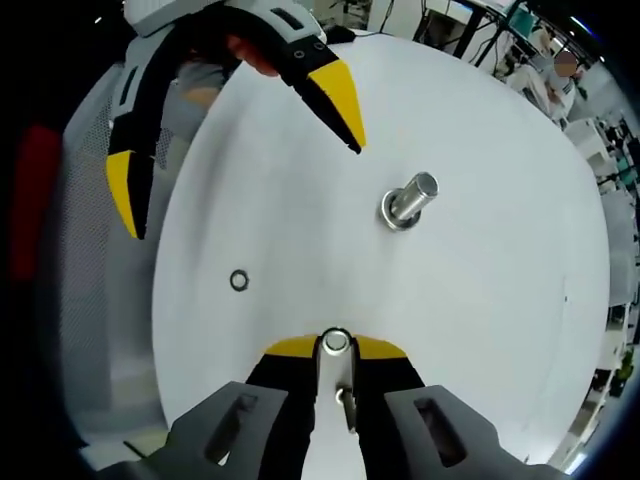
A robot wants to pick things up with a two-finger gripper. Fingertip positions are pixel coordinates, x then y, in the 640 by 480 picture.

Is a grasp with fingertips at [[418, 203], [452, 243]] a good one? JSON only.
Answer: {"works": false, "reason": "finger_hits_object"}

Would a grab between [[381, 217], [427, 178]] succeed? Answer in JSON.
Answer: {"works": true}

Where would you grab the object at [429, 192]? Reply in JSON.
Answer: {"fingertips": [[390, 182], [428, 221]]}

